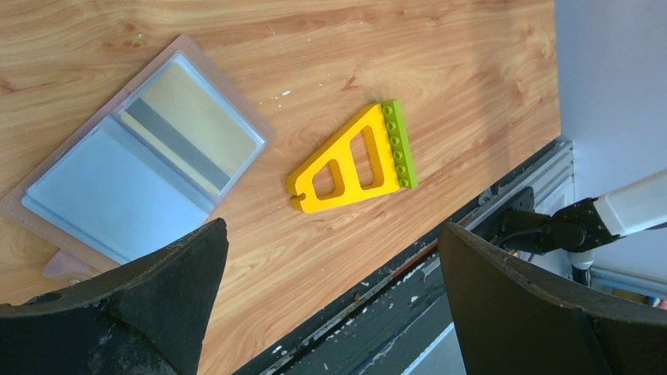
Along the tool axis, the tan card at (192, 129) sits beyond the tool tip by 5in.
The off-center distance of the tan card at (192, 129) from the gripper centerline is 4in to the left.
